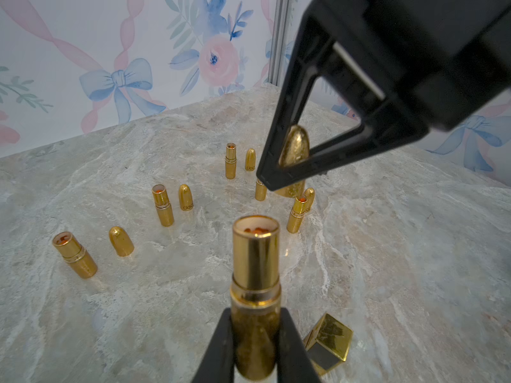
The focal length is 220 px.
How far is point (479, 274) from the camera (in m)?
0.299
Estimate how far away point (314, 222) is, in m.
0.337
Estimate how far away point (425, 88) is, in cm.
7.2
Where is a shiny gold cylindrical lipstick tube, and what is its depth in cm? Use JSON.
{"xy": [255, 285], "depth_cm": 7.2}
